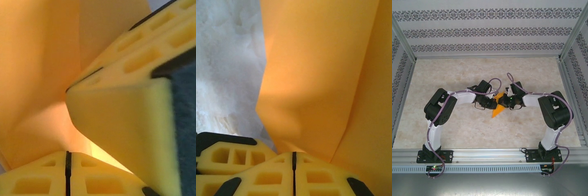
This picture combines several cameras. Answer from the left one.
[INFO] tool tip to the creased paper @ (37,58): 1.8 in
